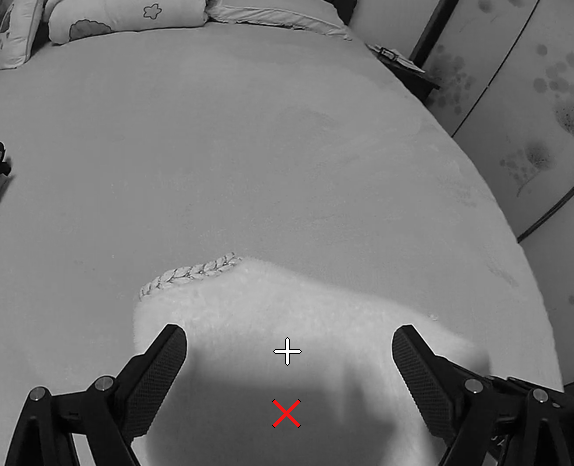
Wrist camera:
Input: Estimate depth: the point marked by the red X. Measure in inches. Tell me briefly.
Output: The depth is 6.0 inches.
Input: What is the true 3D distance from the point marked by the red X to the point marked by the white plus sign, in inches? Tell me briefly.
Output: Just about 1.8 inches.
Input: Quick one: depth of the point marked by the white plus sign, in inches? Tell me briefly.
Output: 6.8 inches.
